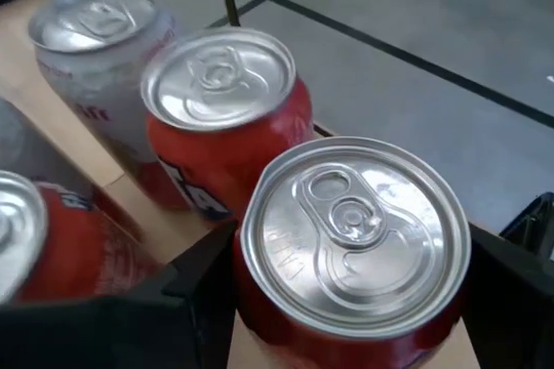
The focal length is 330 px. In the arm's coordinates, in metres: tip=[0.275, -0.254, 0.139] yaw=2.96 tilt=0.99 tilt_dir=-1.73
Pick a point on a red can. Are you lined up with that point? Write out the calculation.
Red can: pixel (351, 246)
Where the gripper would land if lowered straight down: (339, 241)
Offset right in the image ≈ 0.001 m
Offset up in the image ≈ -0.014 m
Image right, in the arm's axes = (cos(yaw), sin(yaw)) = (cos(2.96), sin(2.96)) = (-0.984, 0.181)
Image up, in the arm's axes = (-sin(yaw), cos(yaw)) = (-0.181, -0.984)
Move = offset right * image right + offset up * image up = 0.001 * (-0.984, 0.181) + (-0.014) * (-0.181, -0.984) = (0.002, 0.014) m
Target = tip + move = (0.275, -0.254) + (0.002, 0.014) = (0.277, -0.240) m
Length of the move = sqrt(0.002^2 + 0.014^2) = 0.014 m
Lined up (within 0.02 m)? 0.014 < 0.02, so yes
